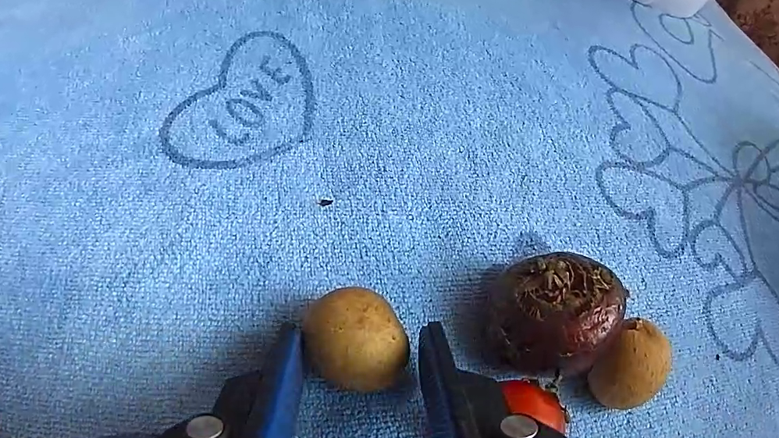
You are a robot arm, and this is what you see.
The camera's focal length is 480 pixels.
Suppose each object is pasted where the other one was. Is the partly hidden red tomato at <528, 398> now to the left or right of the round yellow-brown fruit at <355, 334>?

Left

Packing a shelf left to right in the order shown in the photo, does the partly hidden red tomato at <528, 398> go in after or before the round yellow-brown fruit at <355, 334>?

After

